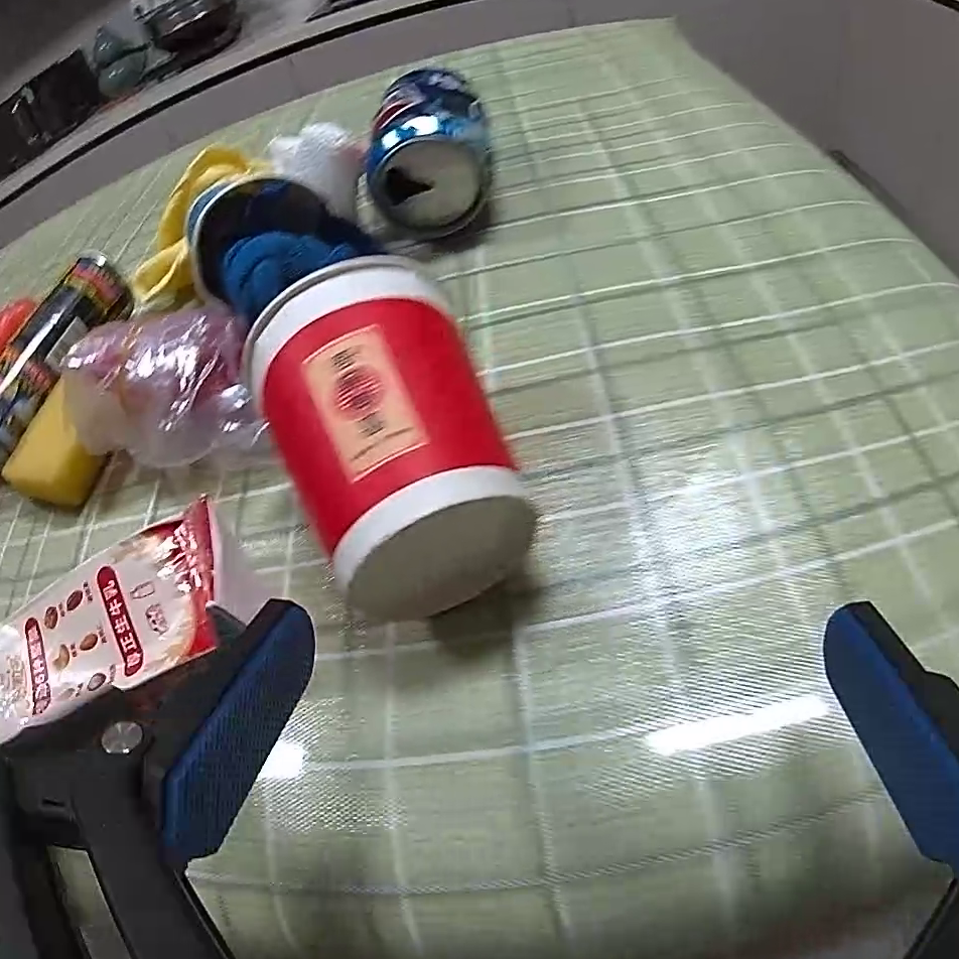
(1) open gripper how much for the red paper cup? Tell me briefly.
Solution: Somewhere near 2.1in.
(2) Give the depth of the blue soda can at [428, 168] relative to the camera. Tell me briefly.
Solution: 10.3in, roughly.
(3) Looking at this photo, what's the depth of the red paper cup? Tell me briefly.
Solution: About 5.6in.
